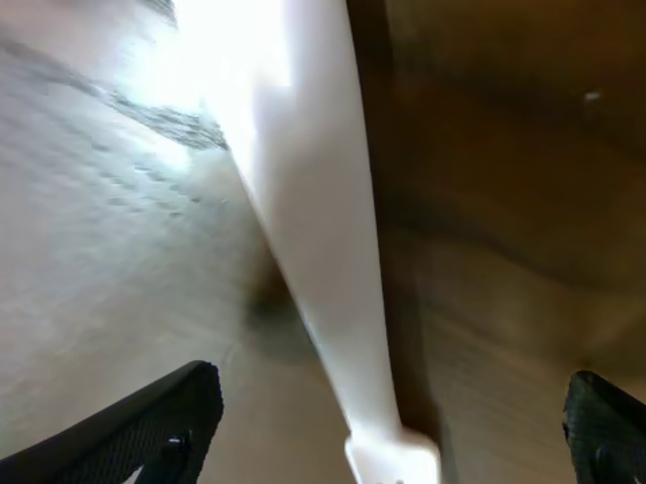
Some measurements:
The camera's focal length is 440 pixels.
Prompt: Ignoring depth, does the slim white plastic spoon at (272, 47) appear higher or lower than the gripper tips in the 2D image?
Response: higher

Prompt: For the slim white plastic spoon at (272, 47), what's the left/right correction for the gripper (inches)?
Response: left by 0.6

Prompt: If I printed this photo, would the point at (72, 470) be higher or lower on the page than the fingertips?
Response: lower

